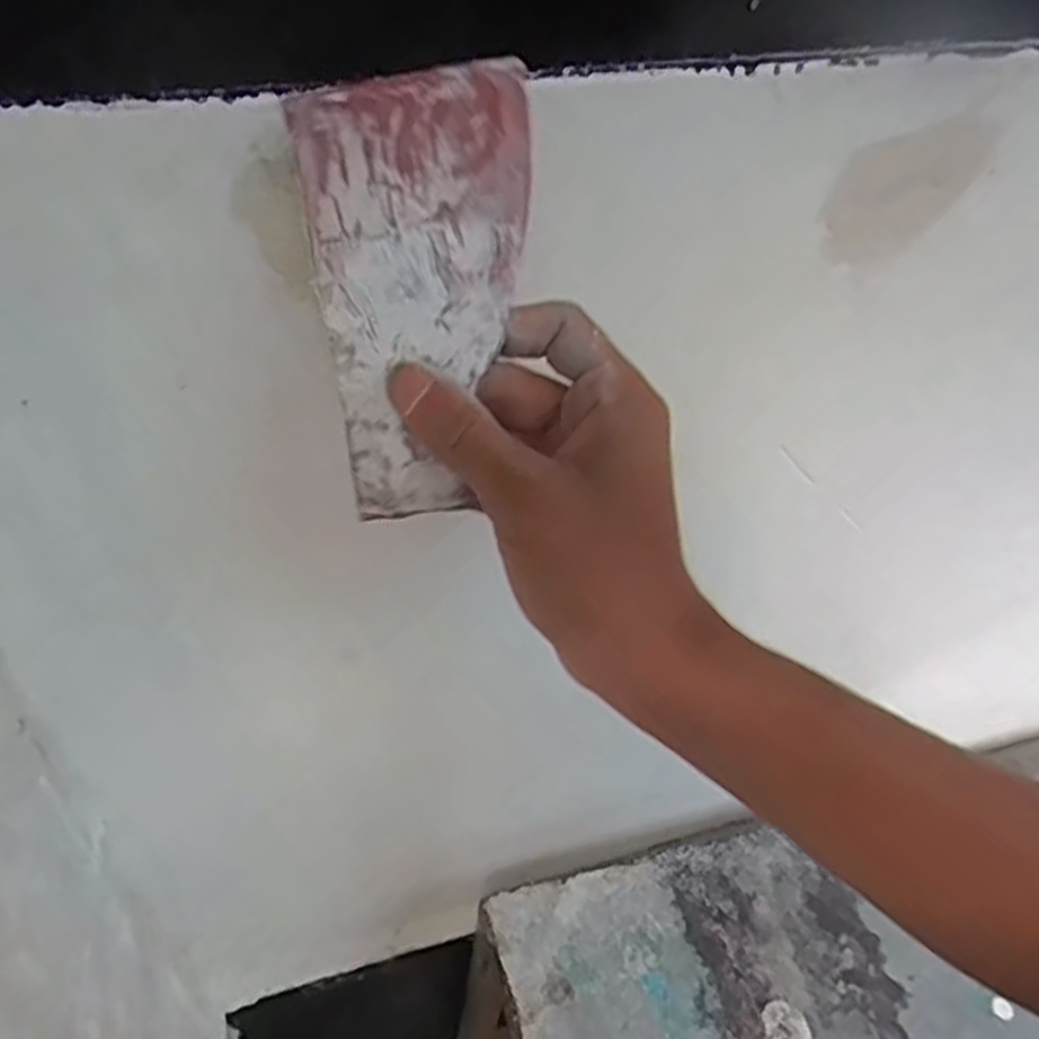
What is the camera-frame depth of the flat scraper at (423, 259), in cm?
26.2
